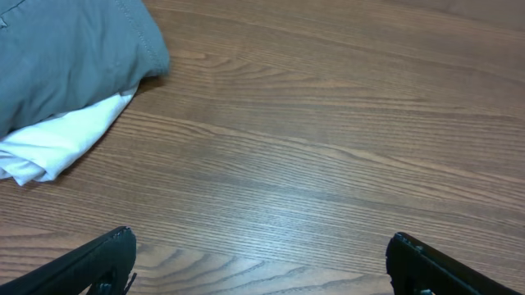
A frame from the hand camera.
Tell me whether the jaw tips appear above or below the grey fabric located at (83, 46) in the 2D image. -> below
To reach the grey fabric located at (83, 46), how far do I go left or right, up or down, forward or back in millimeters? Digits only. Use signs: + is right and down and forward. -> (-196, -46, 236)
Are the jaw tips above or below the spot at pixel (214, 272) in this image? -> above
